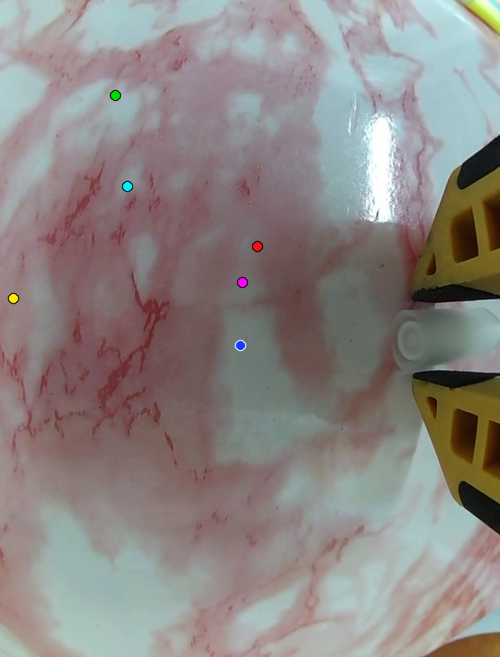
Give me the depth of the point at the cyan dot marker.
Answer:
Its depth is about 6.5 cm.
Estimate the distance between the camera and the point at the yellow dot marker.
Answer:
About 6.0 cm.
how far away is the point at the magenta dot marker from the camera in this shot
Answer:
Its depth is about 7.5 cm.
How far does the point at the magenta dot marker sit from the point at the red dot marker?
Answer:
Straight line: 0.9 cm.
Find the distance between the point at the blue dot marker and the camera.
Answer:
Around 7.6 cm.
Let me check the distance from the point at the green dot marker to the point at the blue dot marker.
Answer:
Approximately 6.8 cm.
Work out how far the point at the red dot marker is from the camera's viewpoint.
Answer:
7.5 cm or so.
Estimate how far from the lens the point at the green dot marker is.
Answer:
Estimated at 6.1 cm.
